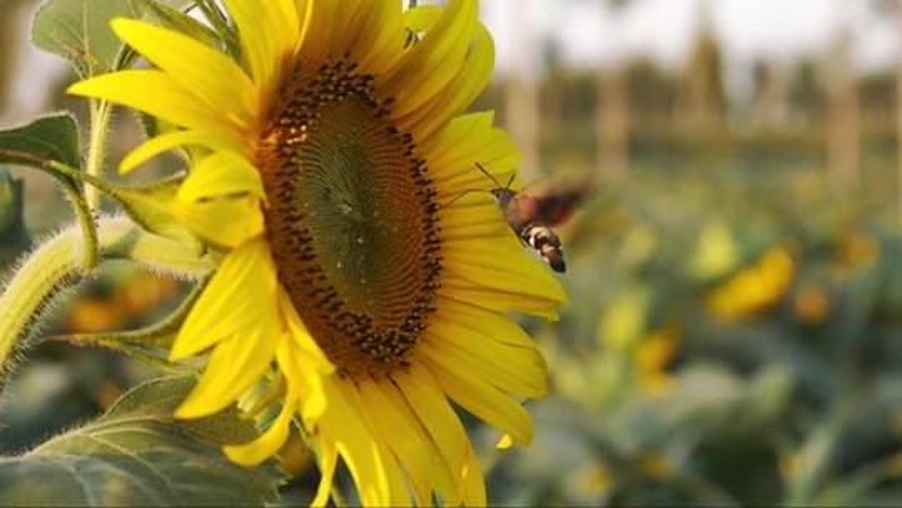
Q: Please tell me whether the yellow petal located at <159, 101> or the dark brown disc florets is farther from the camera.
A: the dark brown disc florets
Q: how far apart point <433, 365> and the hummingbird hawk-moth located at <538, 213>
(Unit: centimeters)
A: ~8.1 cm
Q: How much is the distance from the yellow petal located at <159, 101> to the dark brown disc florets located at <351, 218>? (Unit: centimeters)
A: ~12.9 cm
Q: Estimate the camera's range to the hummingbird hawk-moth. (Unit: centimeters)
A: ~82.6 cm
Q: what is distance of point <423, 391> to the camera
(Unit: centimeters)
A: ~76.8 cm
